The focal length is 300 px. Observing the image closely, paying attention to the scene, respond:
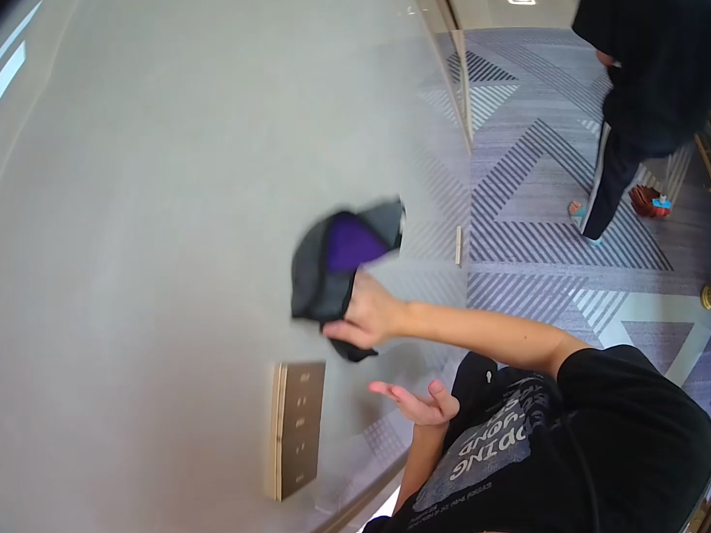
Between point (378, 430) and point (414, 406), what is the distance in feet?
1.50

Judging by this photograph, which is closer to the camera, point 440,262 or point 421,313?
point 421,313

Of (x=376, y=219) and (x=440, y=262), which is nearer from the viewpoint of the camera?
(x=376, y=219)

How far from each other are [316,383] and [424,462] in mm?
232

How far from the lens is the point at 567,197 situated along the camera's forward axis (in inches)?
52.99

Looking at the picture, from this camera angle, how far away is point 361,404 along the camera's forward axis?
18.63 inches

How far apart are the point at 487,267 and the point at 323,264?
1.42 m

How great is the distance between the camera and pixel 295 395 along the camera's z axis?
0.980 ft

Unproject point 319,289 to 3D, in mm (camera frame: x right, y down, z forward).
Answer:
(-36, 23, 298)

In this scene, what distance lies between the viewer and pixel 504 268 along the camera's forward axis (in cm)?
146.7

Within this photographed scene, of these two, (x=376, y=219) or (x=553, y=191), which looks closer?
(x=376, y=219)

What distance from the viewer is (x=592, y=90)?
4.389 ft

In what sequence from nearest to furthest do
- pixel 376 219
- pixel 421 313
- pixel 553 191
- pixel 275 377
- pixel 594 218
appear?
pixel 275 377, pixel 376 219, pixel 421 313, pixel 594 218, pixel 553 191

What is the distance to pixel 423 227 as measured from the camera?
1775 mm

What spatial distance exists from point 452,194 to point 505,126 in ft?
2.03

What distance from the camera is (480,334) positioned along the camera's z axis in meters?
0.37

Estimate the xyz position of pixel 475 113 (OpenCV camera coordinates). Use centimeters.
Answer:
(82.4, -110.7, 180.4)

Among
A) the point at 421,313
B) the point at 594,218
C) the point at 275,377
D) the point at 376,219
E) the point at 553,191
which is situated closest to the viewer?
the point at 275,377

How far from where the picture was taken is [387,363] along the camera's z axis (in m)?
0.54

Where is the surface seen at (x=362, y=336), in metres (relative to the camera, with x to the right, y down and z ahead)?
(0.009, 0.089, 0.375)

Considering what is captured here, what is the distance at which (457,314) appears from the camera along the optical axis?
1.272 feet

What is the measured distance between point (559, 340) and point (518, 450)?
185mm

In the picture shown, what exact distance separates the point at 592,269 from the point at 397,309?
4.702ft
